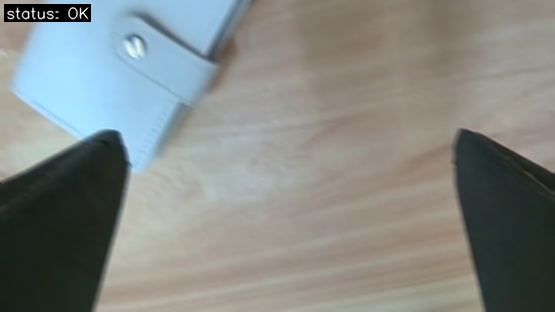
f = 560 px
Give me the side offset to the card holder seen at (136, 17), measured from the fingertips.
left 2.2 inches
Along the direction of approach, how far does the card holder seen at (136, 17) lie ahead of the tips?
3.3 inches
